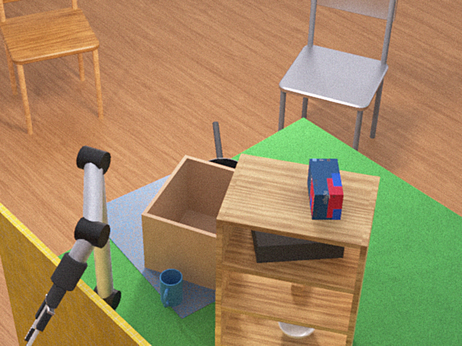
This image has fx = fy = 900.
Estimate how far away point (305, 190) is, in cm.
213.2
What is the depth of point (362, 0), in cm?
426.2
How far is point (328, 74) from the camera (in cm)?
434.0
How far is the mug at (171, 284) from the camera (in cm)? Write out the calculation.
Physical size: about 10.9 cm
Edge pixels: (171, 269), (171, 306)
Size in the image = 306 - 269 = 37 px
Distance from the camera = focal length * physical size / size in the image = 900 * 10.9 / 37 = 265.1 cm
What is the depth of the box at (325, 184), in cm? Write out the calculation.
Physical size: about 14.6 cm
Edge pixels: (325, 158), (325, 219)
Size in the image = 219 - 158 = 61 px
Distance from the camera = focal length * physical size / size in the image = 900 * 14.6 / 61 = 215.4 cm
